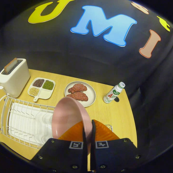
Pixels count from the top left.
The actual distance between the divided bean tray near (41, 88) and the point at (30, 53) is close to 34.8 centimeters.
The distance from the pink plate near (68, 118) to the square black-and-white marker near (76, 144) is 15.8 centimeters.
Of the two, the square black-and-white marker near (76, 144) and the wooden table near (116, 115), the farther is the wooden table.
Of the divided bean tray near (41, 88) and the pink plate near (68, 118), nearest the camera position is the pink plate.
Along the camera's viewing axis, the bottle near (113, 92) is 43.9 centimeters out.
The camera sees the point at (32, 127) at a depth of 26.9 centimeters.
